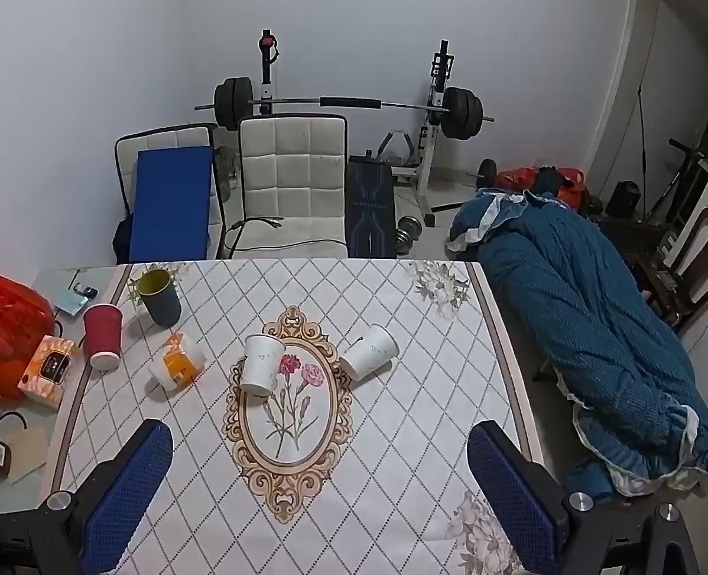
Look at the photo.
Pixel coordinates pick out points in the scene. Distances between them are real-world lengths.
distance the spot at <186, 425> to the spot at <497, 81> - 102.5in.
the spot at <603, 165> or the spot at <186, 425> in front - The spot at <186, 425>.
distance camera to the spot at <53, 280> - 29.0in.
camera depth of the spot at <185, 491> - 17.7in.
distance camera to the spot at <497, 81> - 81.6in.
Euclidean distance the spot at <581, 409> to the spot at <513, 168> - 82.5in.
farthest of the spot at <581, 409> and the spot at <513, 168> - The spot at <513, 168>.
